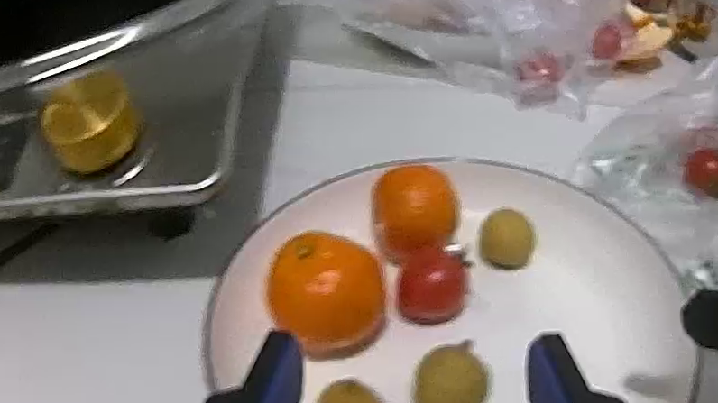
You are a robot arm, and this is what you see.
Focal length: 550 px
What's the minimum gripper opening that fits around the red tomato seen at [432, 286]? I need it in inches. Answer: 1.1 inches
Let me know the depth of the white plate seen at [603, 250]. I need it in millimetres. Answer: 226 millimetres
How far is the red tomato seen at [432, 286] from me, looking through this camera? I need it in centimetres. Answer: 20.2 centimetres
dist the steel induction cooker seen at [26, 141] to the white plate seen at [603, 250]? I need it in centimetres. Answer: 26.2 centimetres
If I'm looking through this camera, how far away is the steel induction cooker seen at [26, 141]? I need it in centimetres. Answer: 20.6 centimetres
